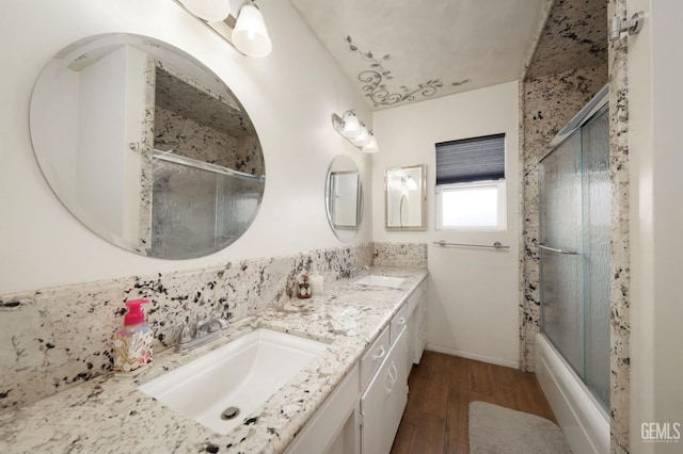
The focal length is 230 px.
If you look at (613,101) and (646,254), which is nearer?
(646,254)

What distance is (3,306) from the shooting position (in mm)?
474

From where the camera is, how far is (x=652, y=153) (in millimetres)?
611

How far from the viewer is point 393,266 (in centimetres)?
243

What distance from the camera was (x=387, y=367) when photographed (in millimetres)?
1090

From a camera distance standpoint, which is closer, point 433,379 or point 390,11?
point 390,11

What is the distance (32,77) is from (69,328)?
1.96 ft

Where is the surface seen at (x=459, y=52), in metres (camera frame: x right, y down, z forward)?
(0.87, -1.29, 1.71)

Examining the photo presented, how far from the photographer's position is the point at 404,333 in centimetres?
142

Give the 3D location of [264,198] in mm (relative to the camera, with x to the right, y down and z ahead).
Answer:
(-383, -140, 1143)

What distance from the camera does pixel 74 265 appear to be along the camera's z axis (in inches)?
22.9

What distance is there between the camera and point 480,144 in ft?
7.03

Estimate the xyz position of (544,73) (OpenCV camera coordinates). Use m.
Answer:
(1.64, -1.25, 1.87)

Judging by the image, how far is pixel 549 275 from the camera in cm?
176

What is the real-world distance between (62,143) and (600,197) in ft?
6.73

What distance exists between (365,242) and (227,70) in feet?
5.77

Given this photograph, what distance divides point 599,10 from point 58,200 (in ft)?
8.29

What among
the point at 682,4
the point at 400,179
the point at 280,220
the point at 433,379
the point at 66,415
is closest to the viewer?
the point at 66,415

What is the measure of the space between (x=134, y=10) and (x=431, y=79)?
80.0 inches

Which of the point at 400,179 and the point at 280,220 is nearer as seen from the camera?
the point at 280,220

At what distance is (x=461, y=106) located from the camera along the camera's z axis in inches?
86.0

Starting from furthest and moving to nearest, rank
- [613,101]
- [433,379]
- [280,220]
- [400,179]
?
[400,179], [433,379], [280,220], [613,101]

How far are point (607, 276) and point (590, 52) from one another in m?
1.67
